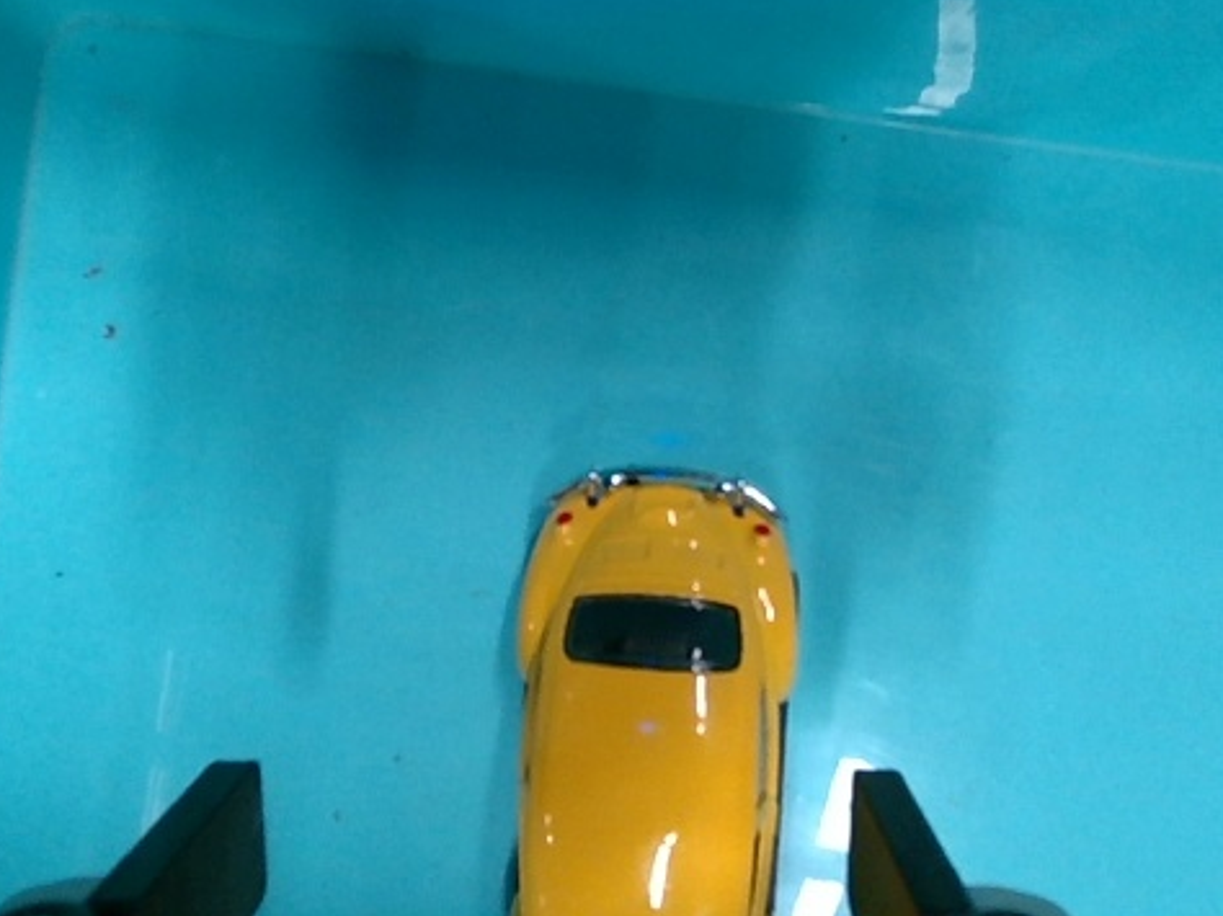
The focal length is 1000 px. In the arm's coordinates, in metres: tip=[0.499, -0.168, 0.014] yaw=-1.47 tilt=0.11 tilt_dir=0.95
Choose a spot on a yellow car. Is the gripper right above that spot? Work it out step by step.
Yellow car: at (656, 648)
Spot straight below the gripper: (564, 790)
Offset right in the image: about 0.016 m
Offset up in the image: about 0.026 m
Image right, in the arm's axes = (cos(yaw), sin(yaw)) = (cos(-1.47), sin(-1.47)) = (0.101, -0.995)
Image up, in the arm's axes = (-sin(yaw), cos(yaw)) = (0.995, 0.101)
Move = offset right * image right + offset up * image up = 0.016 * (0.101, -0.995) + 0.026 * (0.995, 0.101) = (0.027, -0.013) m
Goal = tip + move = (0.499, -0.168) + (0.027, -0.013) = (0.526, -0.181) m
Length of the move = sqrt(0.027^2 + (-0.013)^2) = 0.030 m
Lined up (within 0.02 m)? 0.030 >= 0.02, so no
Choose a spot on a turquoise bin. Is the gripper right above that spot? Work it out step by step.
Turquoise bin: at (300, 184)
Spot straight below the gripper: (564, 790)
Offset right in the image: about -0.051 m
Offset up in the image: about 0.104 m
Image right, in the arm's axes = (cos(yaw), sin(yaw)) = (cos(-1.47), sin(-1.47)) = (0.101, -0.995)
Image up, in the arm's axes = (-sin(yaw), cos(yaw)) = (0.995, 0.101)
Move = offset right * image right + offset up * image up = -0.051 * (0.101, -0.995) + 0.104 * (0.995, 0.101) = (0.098, 0.061) m
Goal = tip + move = (0.499, -0.168) + (0.098, 0.061) = (0.597, -0.107) m
Length of the move = sqrt(0.098^2 + 0.061^2) = 0.115 m
Lined up (within 0.02 m)? 0.115 >= 0.02, so no
